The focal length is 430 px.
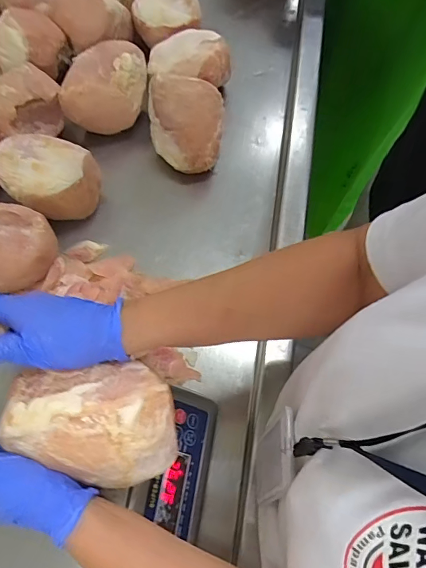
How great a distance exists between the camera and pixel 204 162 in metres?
0.688

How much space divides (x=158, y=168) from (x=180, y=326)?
444 millimetres

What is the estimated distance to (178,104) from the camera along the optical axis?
640mm

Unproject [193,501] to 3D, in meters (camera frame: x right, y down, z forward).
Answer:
(-0.022, 0.240, 0.448)

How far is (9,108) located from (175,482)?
60.7 centimetres

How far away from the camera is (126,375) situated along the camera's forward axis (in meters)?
0.350

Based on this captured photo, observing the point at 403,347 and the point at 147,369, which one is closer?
the point at 403,347

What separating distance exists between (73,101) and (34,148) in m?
0.130

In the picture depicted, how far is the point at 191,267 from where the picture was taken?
63.6 centimetres

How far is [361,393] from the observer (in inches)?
10.06

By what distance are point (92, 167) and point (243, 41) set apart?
1.346ft

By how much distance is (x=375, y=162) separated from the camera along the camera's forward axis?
1.203m

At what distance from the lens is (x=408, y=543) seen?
18.9 cm

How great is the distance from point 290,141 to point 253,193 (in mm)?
103

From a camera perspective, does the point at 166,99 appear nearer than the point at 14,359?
No

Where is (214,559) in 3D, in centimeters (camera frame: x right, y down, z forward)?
(0.1, 21.6, 31.4)

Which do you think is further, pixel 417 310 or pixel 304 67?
pixel 304 67

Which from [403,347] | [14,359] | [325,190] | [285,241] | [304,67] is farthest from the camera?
[325,190]

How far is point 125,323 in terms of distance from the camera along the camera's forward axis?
342 mm

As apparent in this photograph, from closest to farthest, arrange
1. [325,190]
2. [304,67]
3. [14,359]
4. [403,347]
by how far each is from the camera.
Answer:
1. [403,347]
2. [14,359]
3. [304,67]
4. [325,190]

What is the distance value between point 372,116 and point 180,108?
2.093ft

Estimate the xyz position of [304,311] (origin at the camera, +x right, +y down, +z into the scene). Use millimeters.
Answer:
(74, 25, 362)

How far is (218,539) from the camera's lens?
1.915ft
